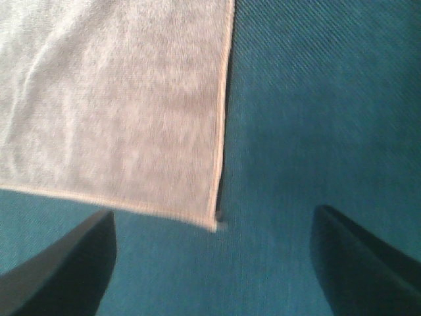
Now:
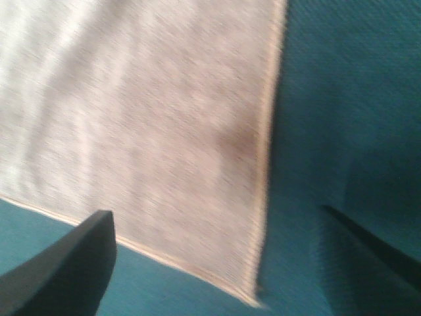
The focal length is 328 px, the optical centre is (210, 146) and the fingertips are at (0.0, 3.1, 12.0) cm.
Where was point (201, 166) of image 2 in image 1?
[174, 124]
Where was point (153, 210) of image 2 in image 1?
[131, 168]
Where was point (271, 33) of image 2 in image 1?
[227, 20]
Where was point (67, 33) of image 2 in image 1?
[62, 27]
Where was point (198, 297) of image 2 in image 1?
[169, 236]
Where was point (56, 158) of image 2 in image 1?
[40, 136]
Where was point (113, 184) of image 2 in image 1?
[95, 151]
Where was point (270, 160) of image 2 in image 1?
[227, 112]
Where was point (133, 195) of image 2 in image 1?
[113, 159]
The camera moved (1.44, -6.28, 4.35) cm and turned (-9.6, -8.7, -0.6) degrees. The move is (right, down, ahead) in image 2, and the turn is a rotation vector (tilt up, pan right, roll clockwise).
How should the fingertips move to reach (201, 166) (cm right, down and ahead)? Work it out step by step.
In image 1: (174, 124)
Lens distortion: small
Corrected for the turn = (174, 124) rotated by (9.6, 8.7, 0.6) degrees = (224, 68)
Parallax in y = 68 − 166 = -98 px
Pixels from centre = 68 − 146 = -78 px
Depth = (focal length × move down − pixels from centre × move ahead) ÷ parallax = (328 × (-6.28) − (-78) × 4.35) ÷ (-98) = (-2059.84 − (-339.3)) ÷ (-98) = -1720.54 ÷ (-98) = 17.6 cm
Right of the camera = (x − centre x) × depth ÷ focal length = (201 − 210) × 17.6 ÷ 328 = -0.5 cm
Down from the camera = (y − centre y) × depth ÷ focal length = (166 − 146) × 17.6 ÷ 328 = 1.1 cm
Offset = (right, down, depth) − fingertips = (-0.5, 1.1, 17.6) − (0.0, 3.1, 12.0) = (-0.5, -2.0, 5.6) cm
Would the fingertips close on that exact spot? no
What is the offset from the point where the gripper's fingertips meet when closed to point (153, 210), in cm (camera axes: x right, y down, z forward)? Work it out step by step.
In image 1: (131, 168)
Lens distortion: small
Corrected for the turn = (131, 168) rotated by (9.6, 8.7, 0.6) degrees = (182, 112)
Parallax in y = 112 − 210 = -98 px
Pixels from centre = 112 − 146 = -34 px
Depth = (focal length × move down − pixels from centre × move ahead) ÷ parallax = (328 × (-6.28) − (-34) × 4.35) ÷ (-98) = (-2059.84 − (-147.9)) ÷ (-98) = -1911.94 ÷ (-98) = 19.5 cm
Right of the camera = (x − centre x) × depth ÷ focal length = (153 − 210) × 19.5 ÷ 328 = -3.4 cm
Down from the camera = (y − centre y) × depth ÷ focal length = (210 − 146) × 19.5 ÷ 328 = 3.8 cm
Offset = (right, down, depth) − fingertips = (-3.4, 3.8, 19.5) − (0.0, 3.1, 12.0) = (-3.4, 0.7, 7.5) cm
Would the fingertips close on that exact spot? no
